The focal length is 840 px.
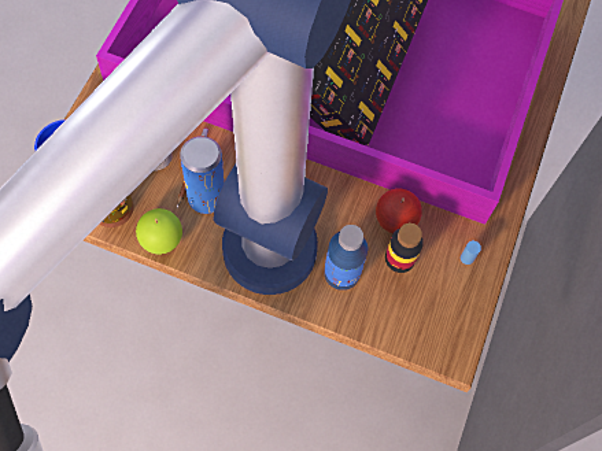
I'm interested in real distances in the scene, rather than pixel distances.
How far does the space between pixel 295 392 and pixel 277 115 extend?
1261 millimetres

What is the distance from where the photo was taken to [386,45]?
48.59 inches

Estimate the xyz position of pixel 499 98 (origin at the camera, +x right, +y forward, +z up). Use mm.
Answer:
(305, 1285, 196)

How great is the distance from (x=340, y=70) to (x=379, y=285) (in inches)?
11.90

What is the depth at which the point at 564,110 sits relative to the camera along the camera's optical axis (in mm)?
2261

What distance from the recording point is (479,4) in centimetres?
135.6

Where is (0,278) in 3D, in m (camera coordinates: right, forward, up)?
(-0.236, 0.666, -0.042)

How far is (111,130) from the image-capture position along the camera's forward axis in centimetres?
63.3

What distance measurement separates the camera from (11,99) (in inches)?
86.54

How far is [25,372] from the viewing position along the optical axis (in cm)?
191.3

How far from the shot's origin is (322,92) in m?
1.139

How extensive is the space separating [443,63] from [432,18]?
87 millimetres

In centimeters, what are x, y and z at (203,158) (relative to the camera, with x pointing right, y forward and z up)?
(-12.4, 107.3, 8.6)

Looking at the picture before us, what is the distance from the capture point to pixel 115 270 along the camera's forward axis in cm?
202.0

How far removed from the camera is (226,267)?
1147 mm
